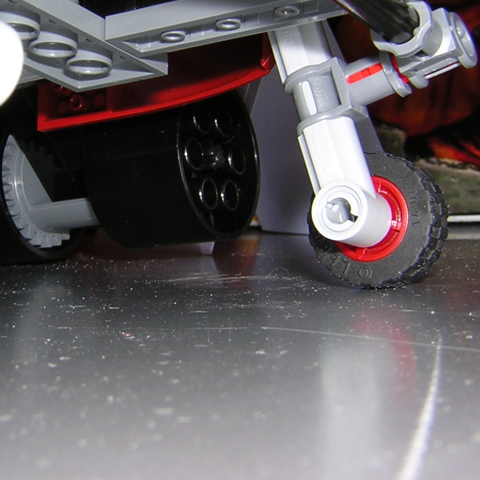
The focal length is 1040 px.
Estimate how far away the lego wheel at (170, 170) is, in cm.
19.5
